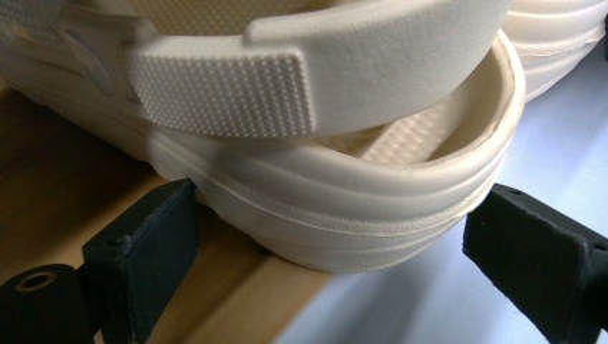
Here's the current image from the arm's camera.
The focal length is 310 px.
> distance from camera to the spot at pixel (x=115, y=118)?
3.6 inches
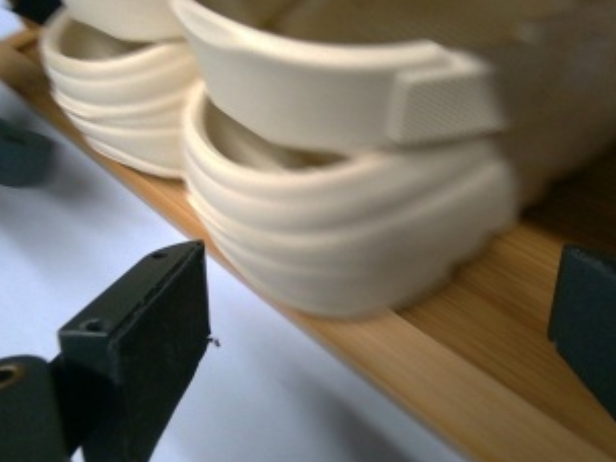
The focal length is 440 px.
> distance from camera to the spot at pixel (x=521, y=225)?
5.9 inches
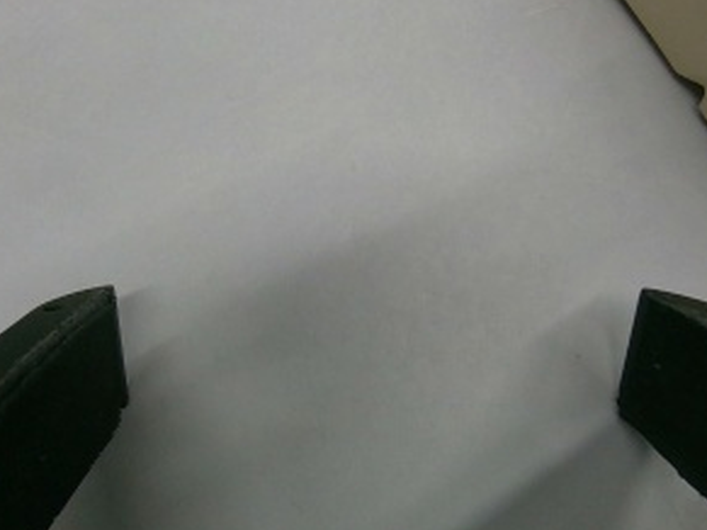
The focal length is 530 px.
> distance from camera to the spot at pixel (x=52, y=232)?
4.7 inches
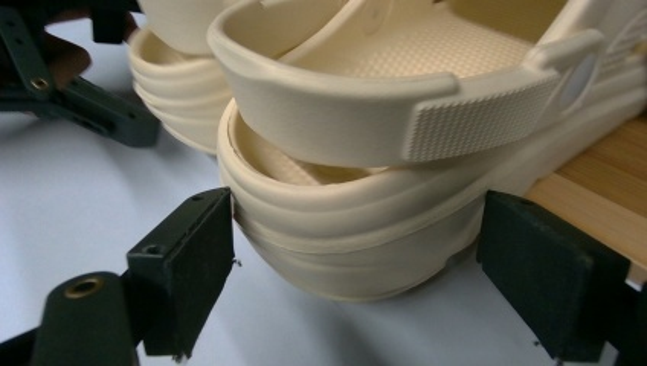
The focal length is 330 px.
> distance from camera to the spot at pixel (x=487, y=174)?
3.3 inches
